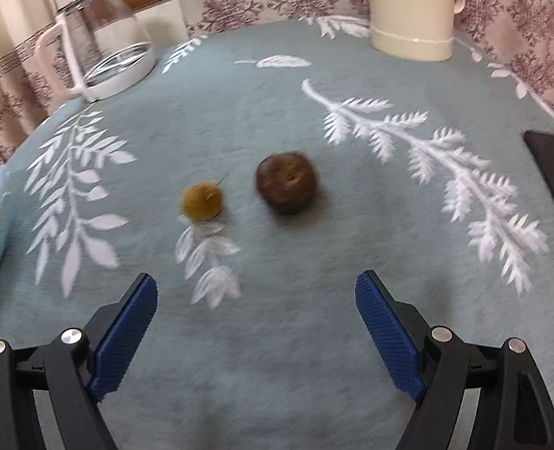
**Question:** Give me the depth of the spot at pixel 125,425. Give it in millimeters. Tell me briefly.
**Answer:** Its depth is about 111 millimeters.

**Question:** I'd like the distance from the camera to the spot at pixel 379,321. Give it in millimeters. Tell me briefly.
**Answer:** The depth is 94 millimeters.

**Question:** Depth estimate for the spot at pixel 319,223, please. Give it in millimeters. Tell me briefly.
**Answer:** 177 millimeters from the camera.

**Question:** What's the camera depth reading for the spot at pixel 146,156? Give it in millimeters. Tell me briefly.
**Answer:** Its depth is about 252 millimeters.

**Question:** What distance separates the spot at pixel 325,170 from the camera? Give it in millimeters. Tell me briefly.
**Answer:** The depth is 203 millimeters.

**Question:** Need depth of the spot at pixel 62,151 from the camera. Give it in millimeters. Tell me briefly.
**Answer:** Roughly 299 millimeters.

**Question:** So how far is the spot at pixel 146,156 from the spot at pixel 379,321? Give it in millimeters. Tell me briefly.
**Answer:** It's about 244 millimeters.

